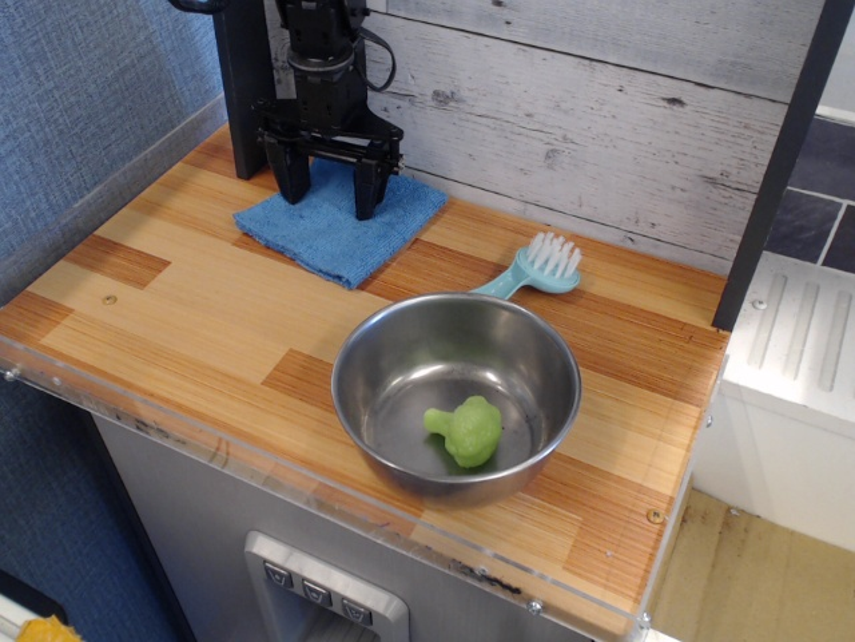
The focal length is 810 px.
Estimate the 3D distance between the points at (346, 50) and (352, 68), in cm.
1.6
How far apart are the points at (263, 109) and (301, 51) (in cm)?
6.2
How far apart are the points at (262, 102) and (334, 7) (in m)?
0.099
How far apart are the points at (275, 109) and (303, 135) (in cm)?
2.5
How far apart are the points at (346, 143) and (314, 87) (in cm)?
4.9
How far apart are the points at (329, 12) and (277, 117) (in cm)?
9.1
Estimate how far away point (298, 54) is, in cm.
48.1
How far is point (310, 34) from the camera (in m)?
0.470
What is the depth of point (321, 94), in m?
0.497
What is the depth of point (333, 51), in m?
0.475
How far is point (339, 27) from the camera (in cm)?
47.4
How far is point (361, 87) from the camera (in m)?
0.526
